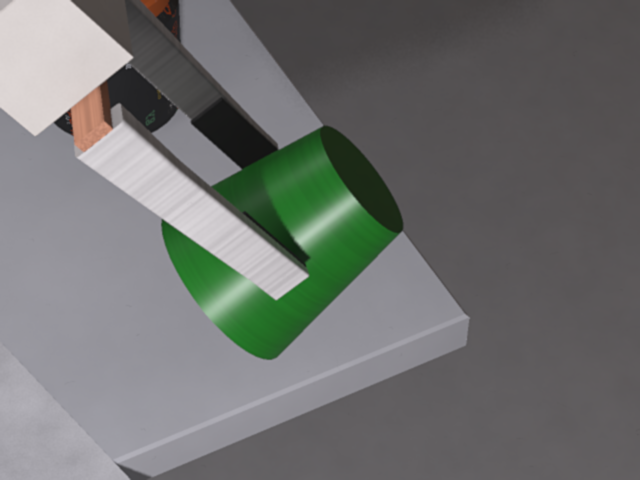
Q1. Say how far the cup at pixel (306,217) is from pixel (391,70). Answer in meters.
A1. 1.79 m.

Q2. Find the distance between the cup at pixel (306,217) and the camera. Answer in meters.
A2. 0.83 m.

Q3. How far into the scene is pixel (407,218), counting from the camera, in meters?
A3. 2.43 m.

